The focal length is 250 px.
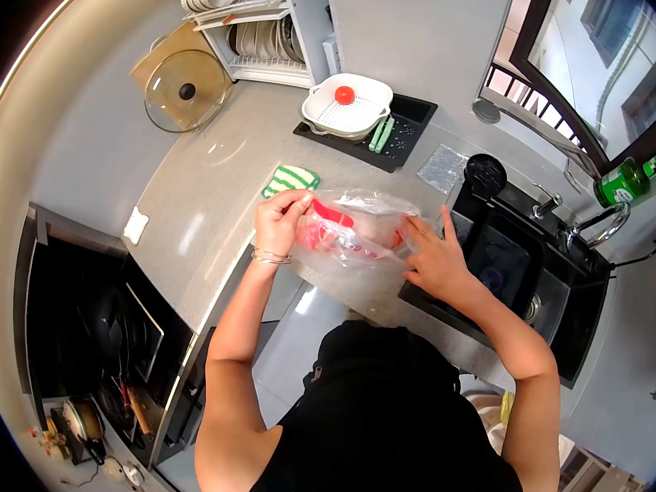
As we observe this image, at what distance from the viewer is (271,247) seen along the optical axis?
13.40 inches

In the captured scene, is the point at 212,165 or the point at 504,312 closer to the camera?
the point at 504,312

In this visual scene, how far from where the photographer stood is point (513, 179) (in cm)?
56.5

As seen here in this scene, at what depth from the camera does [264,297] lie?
14.39 inches

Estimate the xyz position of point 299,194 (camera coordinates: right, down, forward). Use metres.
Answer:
(-0.041, -0.072, 0.351)

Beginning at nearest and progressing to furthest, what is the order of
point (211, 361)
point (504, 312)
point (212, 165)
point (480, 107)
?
1. point (504, 312)
2. point (211, 361)
3. point (480, 107)
4. point (212, 165)

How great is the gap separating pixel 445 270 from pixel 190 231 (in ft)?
2.379

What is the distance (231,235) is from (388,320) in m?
0.488

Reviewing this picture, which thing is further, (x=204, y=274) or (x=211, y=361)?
(x=204, y=274)

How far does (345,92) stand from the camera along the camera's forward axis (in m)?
0.661

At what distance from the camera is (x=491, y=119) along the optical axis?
1.671 feet

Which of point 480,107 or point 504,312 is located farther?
point 480,107

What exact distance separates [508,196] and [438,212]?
24.1cm

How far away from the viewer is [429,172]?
0.624m

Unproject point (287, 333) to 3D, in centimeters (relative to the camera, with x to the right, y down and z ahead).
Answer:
(-24.0, 50.7, 141.0)

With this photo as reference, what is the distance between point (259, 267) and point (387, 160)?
18.90 inches

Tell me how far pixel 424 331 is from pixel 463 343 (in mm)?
109

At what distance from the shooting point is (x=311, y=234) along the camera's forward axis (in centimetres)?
41.9

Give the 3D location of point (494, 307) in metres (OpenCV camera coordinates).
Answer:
(0.228, 0.086, 0.287)

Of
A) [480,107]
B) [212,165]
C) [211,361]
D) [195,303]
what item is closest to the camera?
[211,361]

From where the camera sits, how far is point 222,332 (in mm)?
347

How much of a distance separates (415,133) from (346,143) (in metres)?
0.206

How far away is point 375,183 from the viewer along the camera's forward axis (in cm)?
64.9
